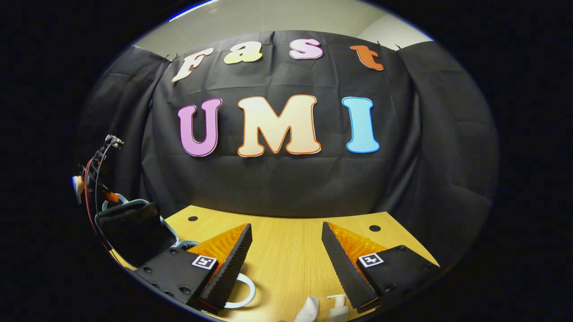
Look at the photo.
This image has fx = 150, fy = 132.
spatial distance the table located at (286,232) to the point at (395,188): 0.630 metres
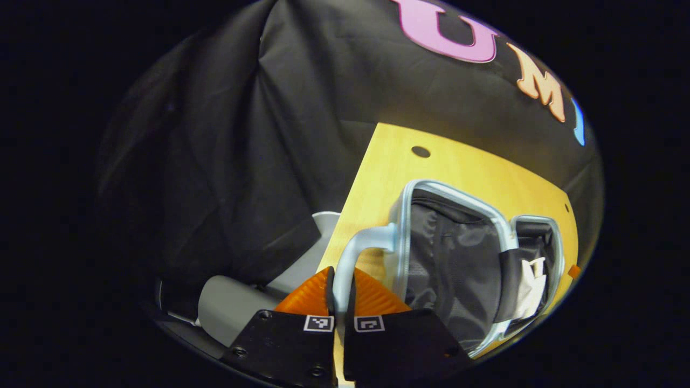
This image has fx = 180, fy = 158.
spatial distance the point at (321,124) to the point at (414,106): 0.333 metres
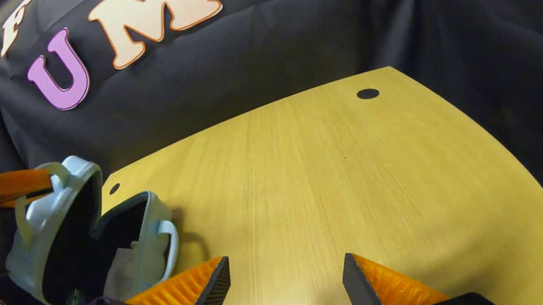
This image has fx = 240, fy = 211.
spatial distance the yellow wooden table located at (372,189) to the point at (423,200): 0.080 metres
